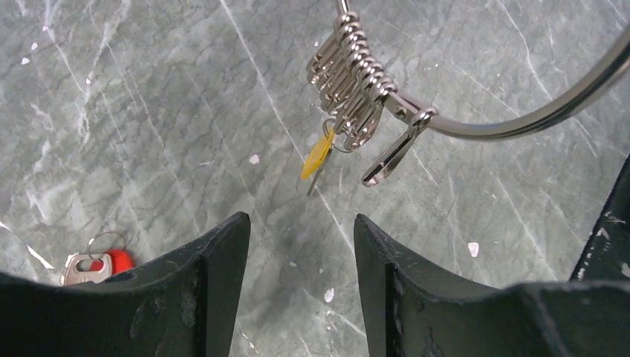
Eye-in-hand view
How far is the yellow tag from the end effector fingertips in mm? A rough figure will do. Answer: 70
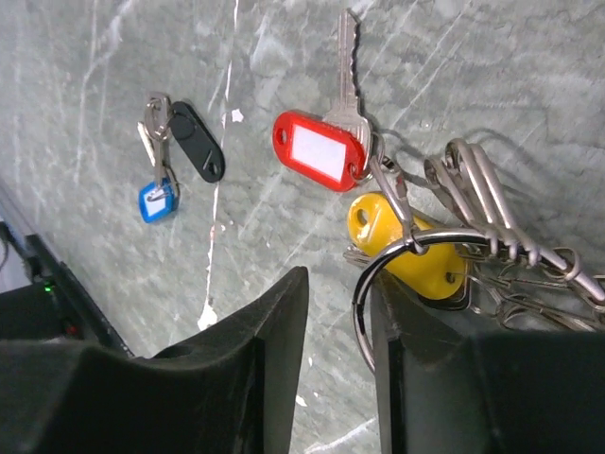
How far is the yellow plastic key tag from the end effector fingertips in mm? A rough figure will do. Answer: 34
